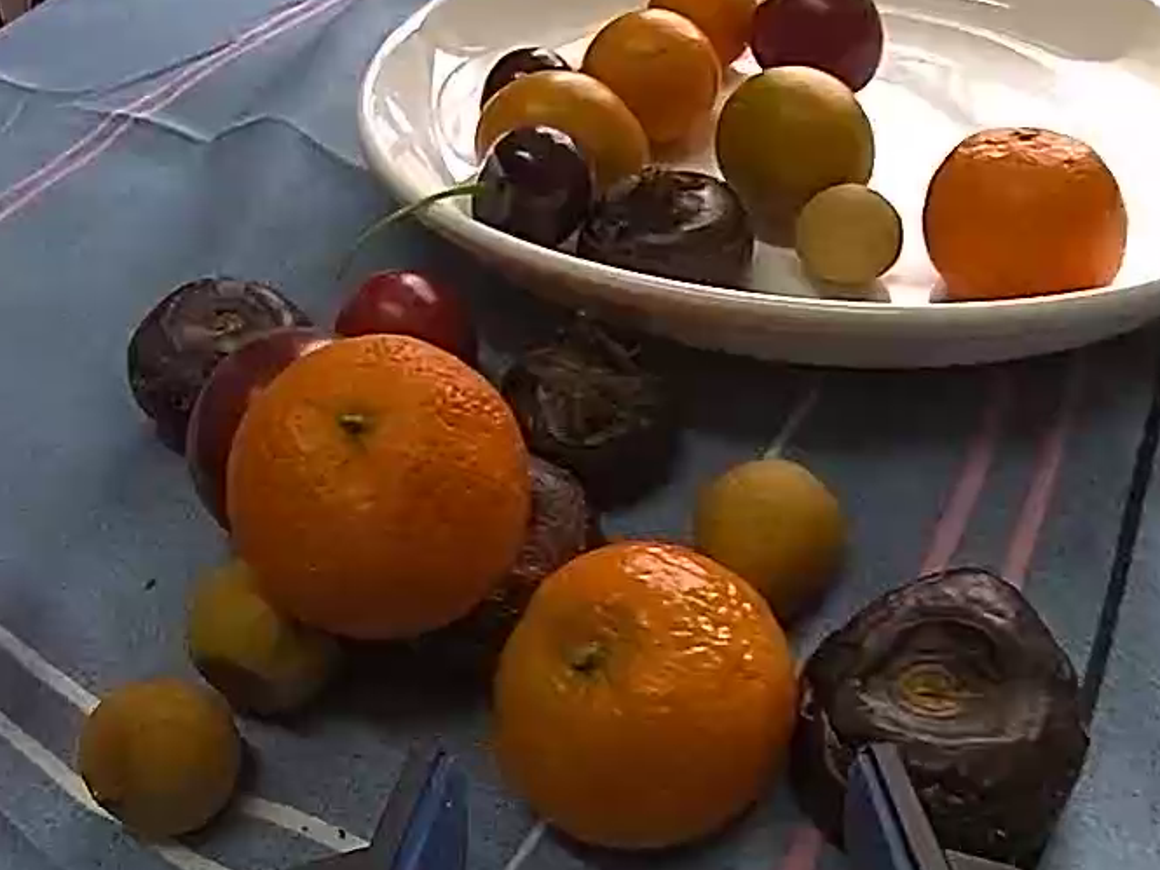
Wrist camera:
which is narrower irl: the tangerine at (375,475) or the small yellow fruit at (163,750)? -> The small yellow fruit
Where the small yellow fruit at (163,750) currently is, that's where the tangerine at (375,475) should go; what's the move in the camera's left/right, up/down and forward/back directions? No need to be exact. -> 37 millimeters left, 40 millimeters down and 8 millimeters forward
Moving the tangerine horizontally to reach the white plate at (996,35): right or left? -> Right
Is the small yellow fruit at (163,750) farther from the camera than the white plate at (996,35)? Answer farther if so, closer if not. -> Closer
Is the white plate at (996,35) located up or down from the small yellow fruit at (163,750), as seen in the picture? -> Up
